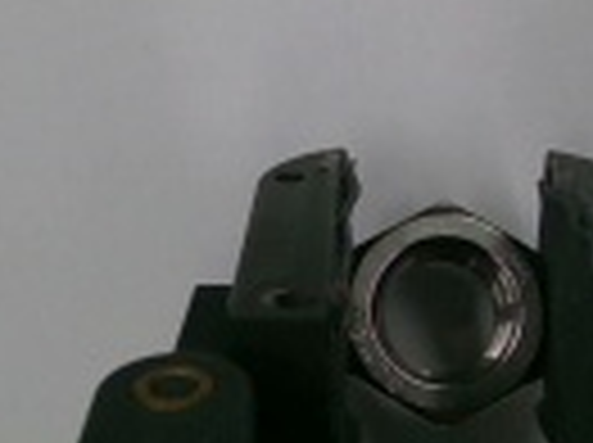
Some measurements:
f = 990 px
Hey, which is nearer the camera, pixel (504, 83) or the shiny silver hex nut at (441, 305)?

The shiny silver hex nut at (441, 305)

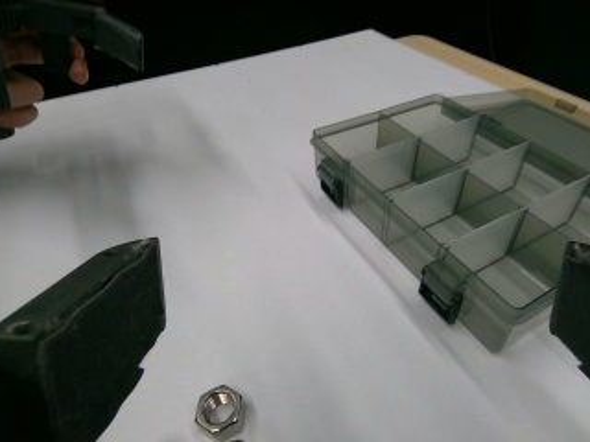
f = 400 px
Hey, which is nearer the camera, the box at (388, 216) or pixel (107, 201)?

The box at (388, 216)

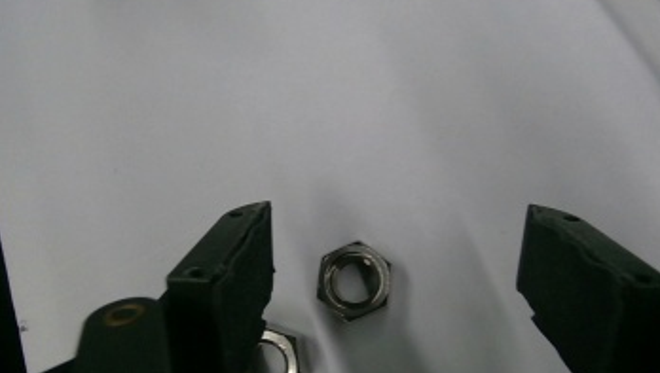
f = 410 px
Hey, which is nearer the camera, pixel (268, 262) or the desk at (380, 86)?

Pixel (268, 262)

